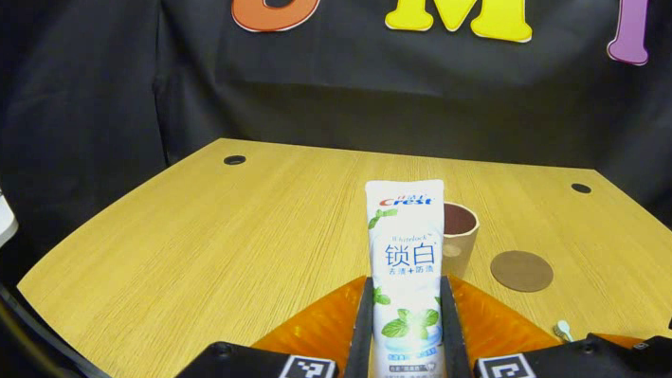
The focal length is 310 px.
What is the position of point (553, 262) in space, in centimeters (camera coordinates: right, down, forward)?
(28.2, 12.5, 32.0)

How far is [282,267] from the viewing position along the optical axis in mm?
361

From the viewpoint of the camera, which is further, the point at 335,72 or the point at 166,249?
the point at 335,72

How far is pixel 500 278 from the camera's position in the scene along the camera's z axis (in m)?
0.315

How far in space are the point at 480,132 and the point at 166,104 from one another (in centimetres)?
84.7

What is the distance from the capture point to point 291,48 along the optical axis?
64.7cm

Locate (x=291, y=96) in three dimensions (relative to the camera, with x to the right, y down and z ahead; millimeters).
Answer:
(-117, -251, 705)

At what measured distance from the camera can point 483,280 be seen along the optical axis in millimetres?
318

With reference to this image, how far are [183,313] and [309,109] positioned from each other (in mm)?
582

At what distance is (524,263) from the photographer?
330mm

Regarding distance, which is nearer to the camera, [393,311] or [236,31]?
[393,311]

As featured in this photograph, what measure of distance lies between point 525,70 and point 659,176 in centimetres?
59.8

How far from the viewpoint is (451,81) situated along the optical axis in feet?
1.954

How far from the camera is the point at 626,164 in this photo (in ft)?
1.792

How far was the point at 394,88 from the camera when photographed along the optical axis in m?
0.639

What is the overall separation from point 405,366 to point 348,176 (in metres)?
0.493

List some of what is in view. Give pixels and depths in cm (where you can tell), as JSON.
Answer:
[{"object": "round brown coaster", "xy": [522, 271], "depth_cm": 31.9}, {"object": "cup", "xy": [460, 235]}, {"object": "desktop", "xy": [205, 266], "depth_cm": 35.1}]

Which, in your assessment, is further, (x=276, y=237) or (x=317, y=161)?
(x=317, y=161)
